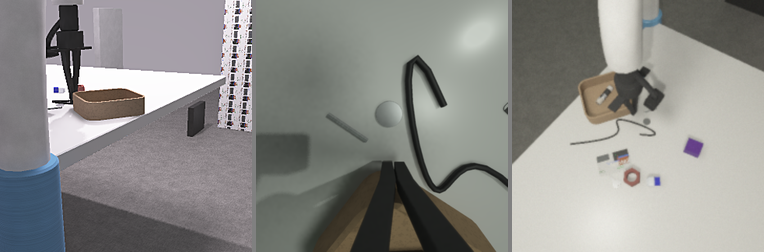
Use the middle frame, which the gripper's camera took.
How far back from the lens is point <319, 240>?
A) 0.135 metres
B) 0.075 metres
A
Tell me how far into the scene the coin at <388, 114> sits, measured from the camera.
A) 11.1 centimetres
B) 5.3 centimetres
A
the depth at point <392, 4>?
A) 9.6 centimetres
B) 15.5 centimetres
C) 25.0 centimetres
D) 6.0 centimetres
A
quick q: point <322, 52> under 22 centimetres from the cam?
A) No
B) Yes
B
